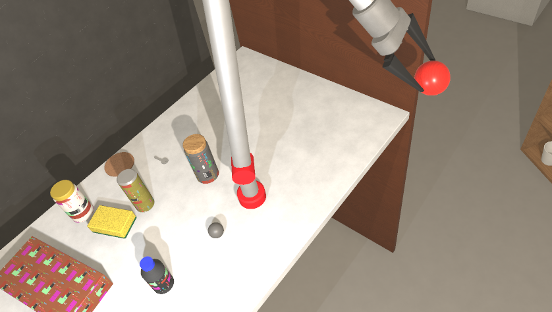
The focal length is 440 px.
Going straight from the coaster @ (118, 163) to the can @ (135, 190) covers 23.8 cm.
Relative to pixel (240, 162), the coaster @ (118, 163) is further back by 29.5 cm.
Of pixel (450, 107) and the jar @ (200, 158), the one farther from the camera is pixel (450, 107).
